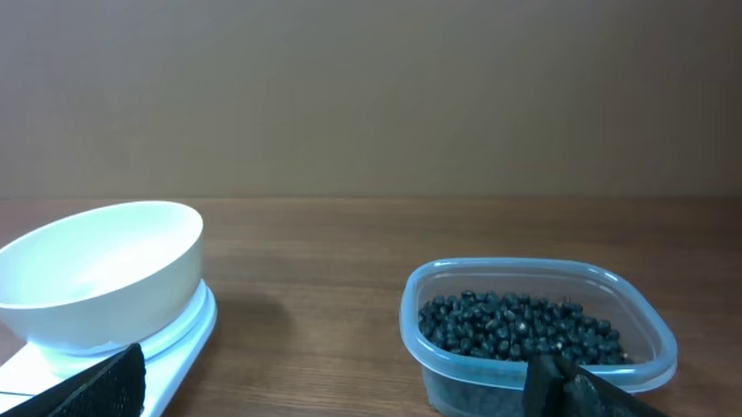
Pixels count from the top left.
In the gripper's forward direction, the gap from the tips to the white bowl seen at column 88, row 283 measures 0.25 m.
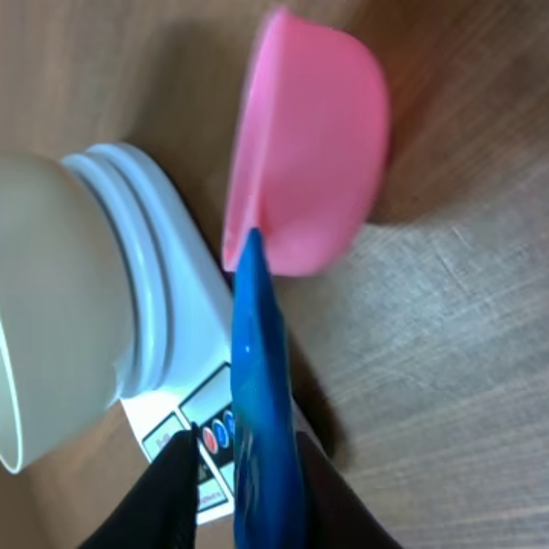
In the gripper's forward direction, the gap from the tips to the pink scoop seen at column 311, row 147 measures 0.06 m.
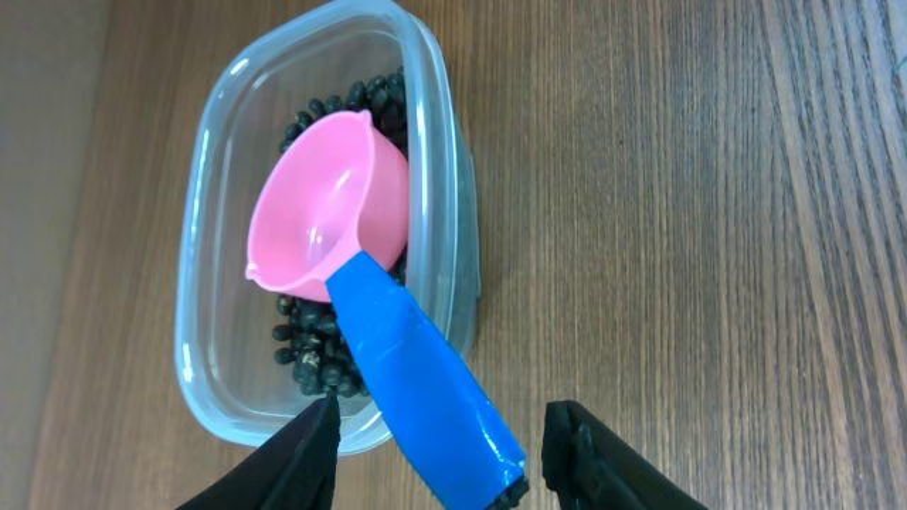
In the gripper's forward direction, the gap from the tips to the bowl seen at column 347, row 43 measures 0.13 m.
